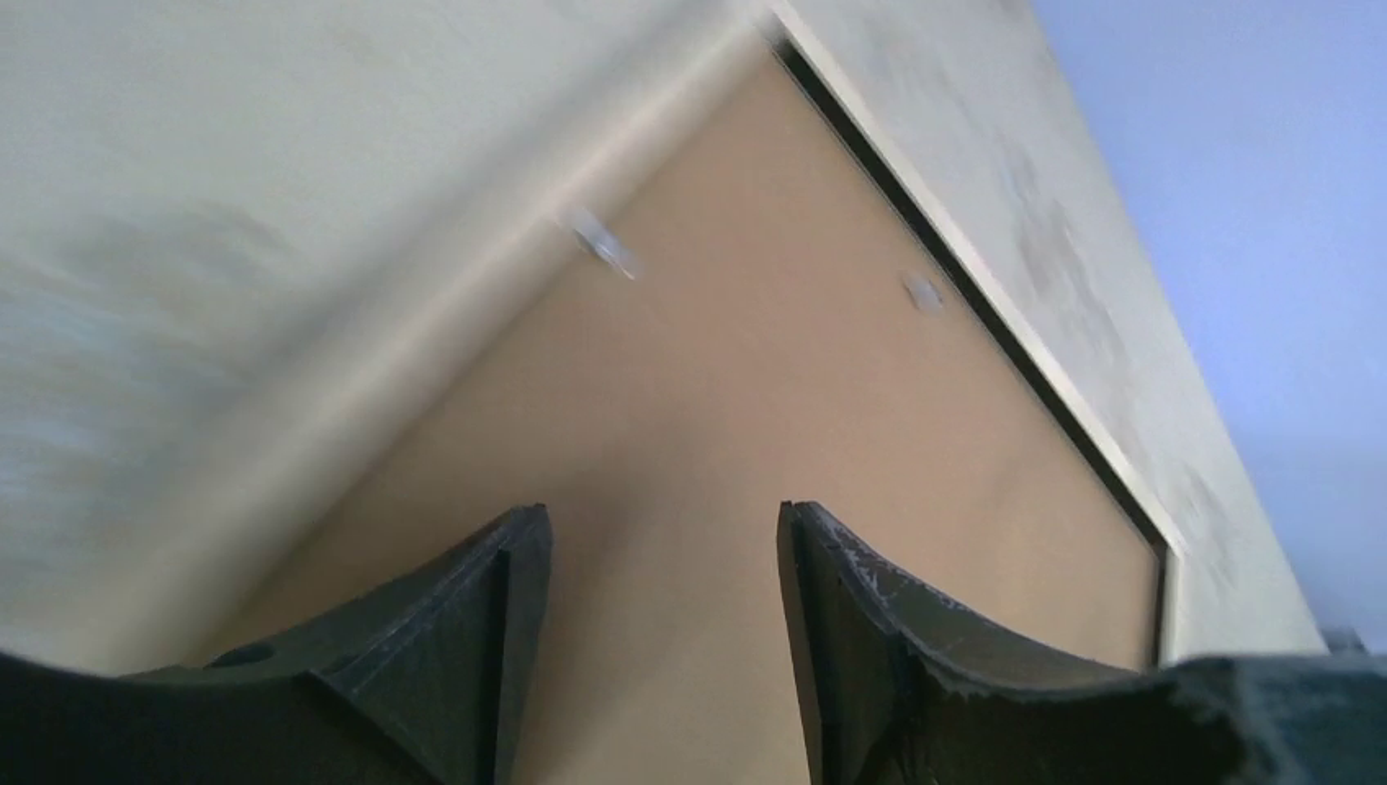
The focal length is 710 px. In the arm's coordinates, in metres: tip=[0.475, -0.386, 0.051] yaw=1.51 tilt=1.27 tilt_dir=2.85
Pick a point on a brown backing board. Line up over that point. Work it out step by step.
Brown backing board: pixel (715, 388)
Going straight down, the gripper lands at: (589, 540)
Error right in the picture: about 0.037 m
Error up in the picture: about 0.049 m
Picture right, in the arm's axes = (cos(yaw), sin(yaw)) = (cos(1.51), sin(1.51)) = (0.061, 0.998)
Picture up, in the arm's axes = (-sin(yaw), cos(yaw)) = (-0.998, 0.061)
Move = error right * picture right + error up * picture up = 0.037 * (0.061, 0.998) + 0.049 * (-0.998, 0.061) = (-0.047, 0.040) m
Goal = tip + move = (0.475, -0.386) + (-0.047, 0.040) = (0.428, -0.346) m
Distance to move = sqrt((-0.047)^2 + 0.040^2) = 0.062 m
Lined up already (within 0.02 m)? 0.062 >= 0.02, so no
